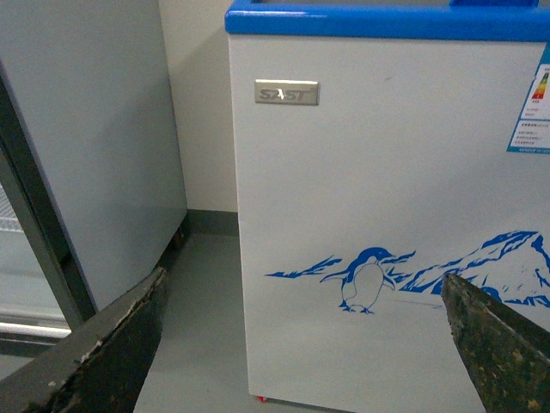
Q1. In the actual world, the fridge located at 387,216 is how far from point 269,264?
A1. 182 mm

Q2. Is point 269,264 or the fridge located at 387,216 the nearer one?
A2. The fridge located at 387,216

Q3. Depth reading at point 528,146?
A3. 366 mm

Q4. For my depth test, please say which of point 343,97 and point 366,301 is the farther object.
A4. Point 366,301

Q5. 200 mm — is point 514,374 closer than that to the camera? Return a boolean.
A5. True

